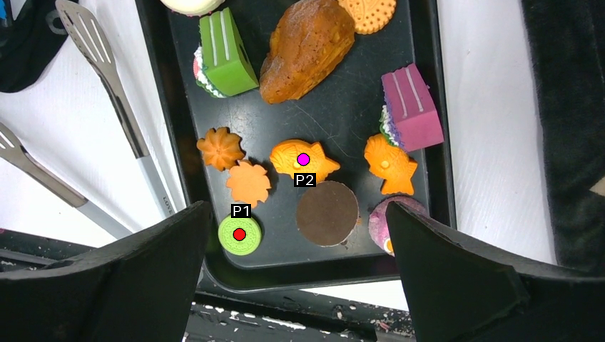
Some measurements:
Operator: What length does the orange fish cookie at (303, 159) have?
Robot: 64 millimetres
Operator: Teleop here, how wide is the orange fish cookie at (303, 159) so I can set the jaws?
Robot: 33 millimetres
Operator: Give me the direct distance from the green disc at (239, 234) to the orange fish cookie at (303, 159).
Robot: 102 millimetres
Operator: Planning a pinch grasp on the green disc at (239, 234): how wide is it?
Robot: 45 millimetres
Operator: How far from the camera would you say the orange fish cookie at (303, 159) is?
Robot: 278 millimetres
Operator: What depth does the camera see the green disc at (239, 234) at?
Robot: 309 millimetres
